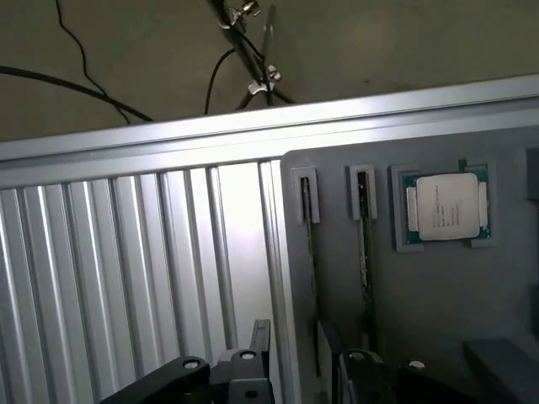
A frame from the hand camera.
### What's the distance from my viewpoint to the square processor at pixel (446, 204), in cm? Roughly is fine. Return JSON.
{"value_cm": 21}

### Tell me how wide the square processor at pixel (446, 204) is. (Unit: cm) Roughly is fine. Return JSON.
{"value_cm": 5}

